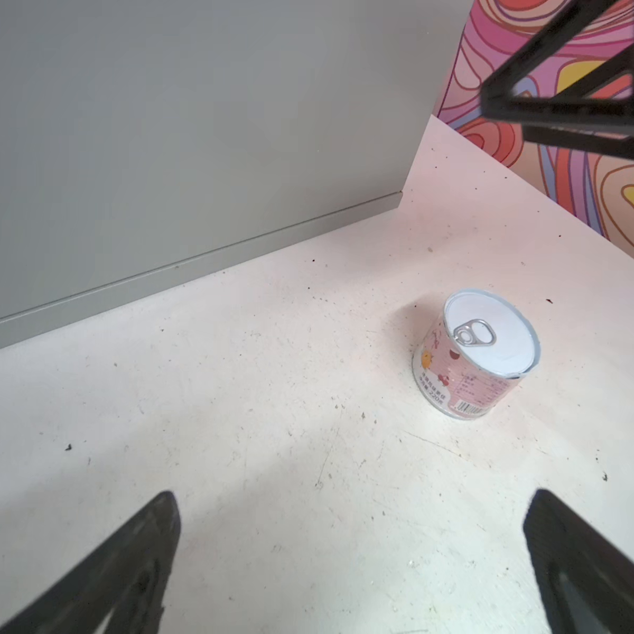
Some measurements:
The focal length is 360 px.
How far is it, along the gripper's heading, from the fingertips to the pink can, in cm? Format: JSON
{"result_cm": 14.0}

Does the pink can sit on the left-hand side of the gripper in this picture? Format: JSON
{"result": false}

